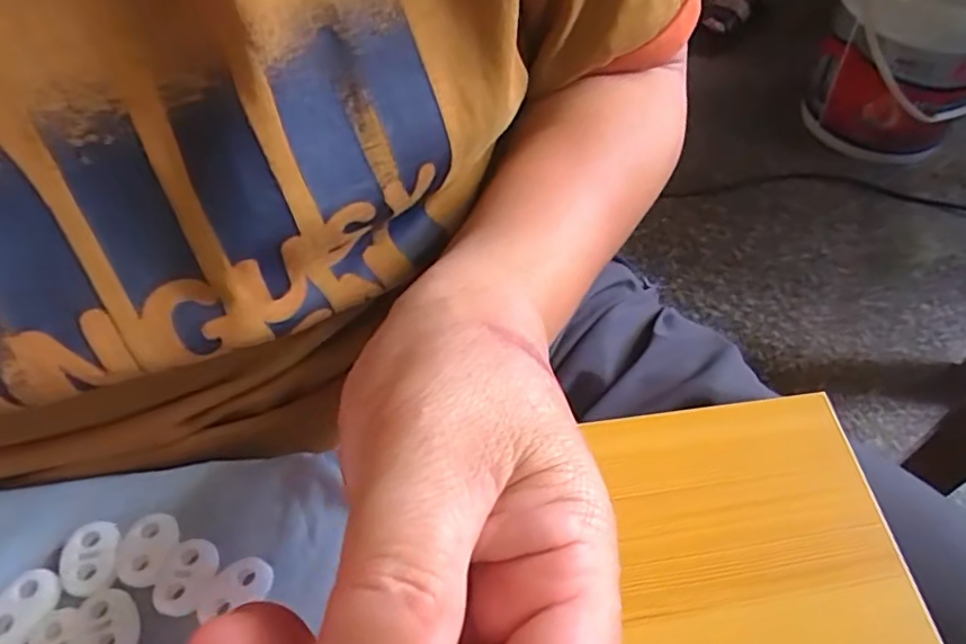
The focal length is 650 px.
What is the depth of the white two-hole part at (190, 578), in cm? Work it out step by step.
Edges: (205, 540), (163, 615)
True size ≈ 2.5 cm
Size in the image = √((205 - 163)² + (615 - 540)²) = 86 px
Distance = focal length × true size / size in the image = 650 × 2.5 / 86 = 18.9 cm
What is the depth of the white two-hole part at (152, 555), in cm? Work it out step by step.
Edges: (165, 513), (126, 586)
True size ≈ 2.5 cm
Size in the image = √((165 - 126)² + (586 - 513)²) = 83 px
Distance = focal length × true size / size in the image = 650 × 2.5 / 83 = 19.6 cm
